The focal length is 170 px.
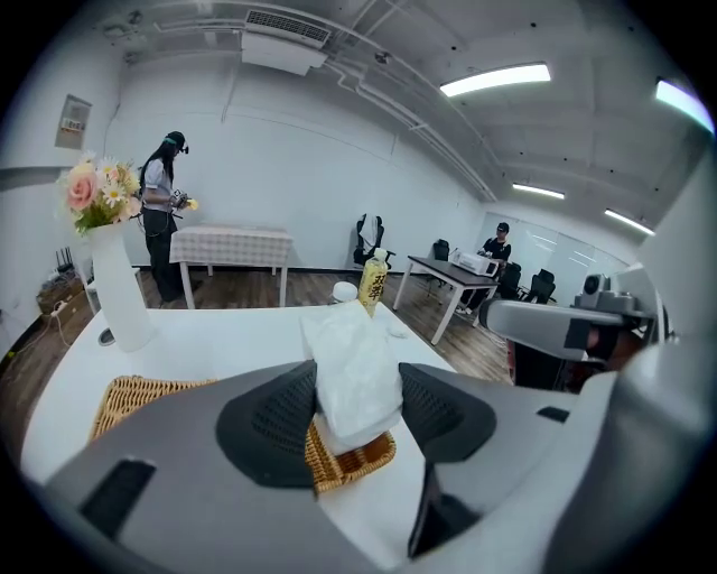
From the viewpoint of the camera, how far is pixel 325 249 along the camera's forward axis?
8.794 ft

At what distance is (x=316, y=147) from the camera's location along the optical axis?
6.475 feet

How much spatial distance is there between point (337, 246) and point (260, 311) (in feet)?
8.029

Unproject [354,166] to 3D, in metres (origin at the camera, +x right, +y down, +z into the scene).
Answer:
(-0.067, -1.801, 2.333)

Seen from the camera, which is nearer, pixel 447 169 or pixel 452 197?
pixel 447 169

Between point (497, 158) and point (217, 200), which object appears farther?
point (497, 158)

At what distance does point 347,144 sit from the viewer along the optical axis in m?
2.130

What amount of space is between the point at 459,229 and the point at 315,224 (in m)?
3.921

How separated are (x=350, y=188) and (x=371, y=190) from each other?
1.283 ft

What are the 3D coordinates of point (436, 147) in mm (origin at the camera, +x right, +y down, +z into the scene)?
(1426, -2484, 2466)

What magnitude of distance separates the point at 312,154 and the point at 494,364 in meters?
3.518

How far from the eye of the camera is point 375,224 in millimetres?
2661

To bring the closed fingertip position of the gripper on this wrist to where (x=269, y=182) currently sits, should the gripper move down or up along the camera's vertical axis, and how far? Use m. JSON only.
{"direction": "up", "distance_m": 1.384}

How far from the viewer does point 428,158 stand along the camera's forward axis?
2841 mm

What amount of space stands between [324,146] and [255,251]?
6.127 feet

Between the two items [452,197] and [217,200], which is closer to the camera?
[217,200]

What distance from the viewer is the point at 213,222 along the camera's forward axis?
1.738m

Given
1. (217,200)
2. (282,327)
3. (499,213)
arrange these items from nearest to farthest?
1. (282,327)
2. (217,200)
3. (499,213)

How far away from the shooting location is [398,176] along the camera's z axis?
2.734 meters

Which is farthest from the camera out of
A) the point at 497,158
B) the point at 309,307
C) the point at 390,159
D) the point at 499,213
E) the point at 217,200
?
the point at 499,213

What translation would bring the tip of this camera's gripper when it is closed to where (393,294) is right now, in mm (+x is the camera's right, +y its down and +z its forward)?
(562, 147, 2612)

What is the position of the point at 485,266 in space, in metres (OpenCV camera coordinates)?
(1.690, -0.211, 1.944)

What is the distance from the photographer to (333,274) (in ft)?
9.509

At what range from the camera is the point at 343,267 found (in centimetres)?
296.7

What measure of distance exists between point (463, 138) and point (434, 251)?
8.975 ft

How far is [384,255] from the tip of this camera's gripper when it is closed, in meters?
0.350

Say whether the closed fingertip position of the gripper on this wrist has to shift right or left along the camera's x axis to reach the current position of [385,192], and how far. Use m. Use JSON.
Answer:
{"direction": "right", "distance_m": 0.468}
